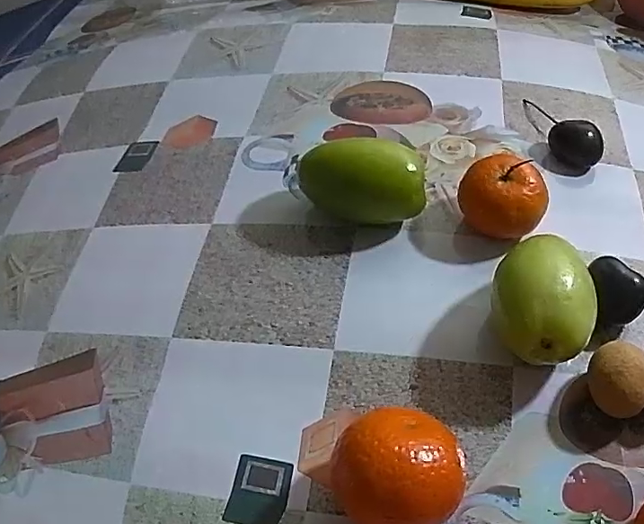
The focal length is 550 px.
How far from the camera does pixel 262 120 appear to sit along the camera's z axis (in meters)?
0.299

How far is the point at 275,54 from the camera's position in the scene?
13.47 inches

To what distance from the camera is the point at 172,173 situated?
28.3 centimetres

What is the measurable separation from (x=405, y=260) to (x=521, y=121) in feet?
0.382

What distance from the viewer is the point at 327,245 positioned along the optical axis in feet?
0.777

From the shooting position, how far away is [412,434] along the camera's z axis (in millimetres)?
148

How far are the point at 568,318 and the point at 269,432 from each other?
11.0 cm

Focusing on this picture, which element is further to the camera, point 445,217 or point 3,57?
point 3,57

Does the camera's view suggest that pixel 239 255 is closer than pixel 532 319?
No

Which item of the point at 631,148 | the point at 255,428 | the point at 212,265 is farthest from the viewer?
the point at 631,148

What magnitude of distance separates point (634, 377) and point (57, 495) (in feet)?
0.707

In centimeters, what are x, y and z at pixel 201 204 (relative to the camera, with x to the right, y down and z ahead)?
(-5.8, -3.0, 26.4)

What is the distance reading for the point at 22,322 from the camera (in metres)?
0.238

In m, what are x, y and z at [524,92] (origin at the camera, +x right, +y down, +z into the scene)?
(0.111, -0.103, 0.293)

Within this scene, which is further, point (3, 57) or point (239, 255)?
point (3, 57)

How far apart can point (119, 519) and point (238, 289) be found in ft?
0.339

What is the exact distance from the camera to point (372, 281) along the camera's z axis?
22.2 centimetres

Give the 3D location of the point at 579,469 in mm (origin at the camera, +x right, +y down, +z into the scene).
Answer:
(89, 67, 164)

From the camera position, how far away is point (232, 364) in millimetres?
206

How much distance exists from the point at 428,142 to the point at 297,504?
18.5 centimetres

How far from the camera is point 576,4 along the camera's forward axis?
1.147ft

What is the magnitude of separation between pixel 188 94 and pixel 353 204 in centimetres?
16.4

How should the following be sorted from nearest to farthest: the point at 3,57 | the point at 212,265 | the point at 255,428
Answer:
the point at 255,428
the point at 212,265
the point at 3,57
